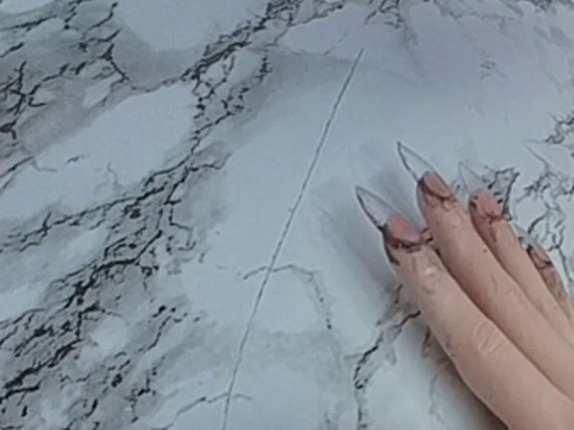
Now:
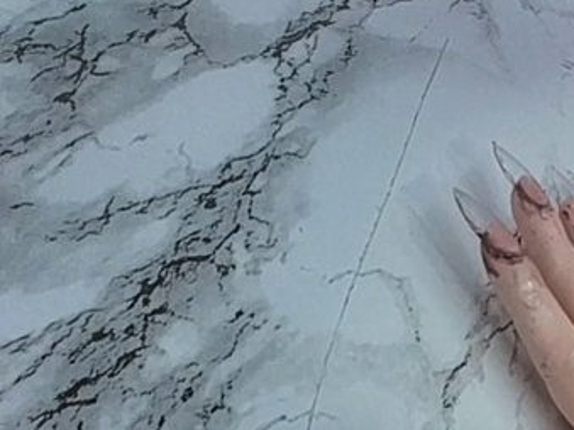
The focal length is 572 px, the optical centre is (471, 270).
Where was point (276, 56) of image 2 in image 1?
[195, 78]
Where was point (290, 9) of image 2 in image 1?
[208, 33]
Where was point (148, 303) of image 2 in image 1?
[81, 303]
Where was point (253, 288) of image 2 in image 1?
[174, 286]
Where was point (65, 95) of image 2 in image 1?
[6, 126]
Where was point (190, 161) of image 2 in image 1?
[117, 177]
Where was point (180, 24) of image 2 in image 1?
[107, 55]
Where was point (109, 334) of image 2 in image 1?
[48, 330]
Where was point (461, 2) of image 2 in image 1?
[378, 14]
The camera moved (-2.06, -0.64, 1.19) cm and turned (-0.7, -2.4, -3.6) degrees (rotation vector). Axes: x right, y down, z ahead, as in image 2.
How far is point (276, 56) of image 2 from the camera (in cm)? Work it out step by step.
Same point in image 1: (195, 78)
Lens distortion: too large to triangulate
Depth by eye ≈ 15.2 cm
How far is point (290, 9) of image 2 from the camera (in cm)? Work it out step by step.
Same point in image 1: (208, 33)
Lens distortion: too large to triangulate
Depth by eye ≈ 16.2 cm
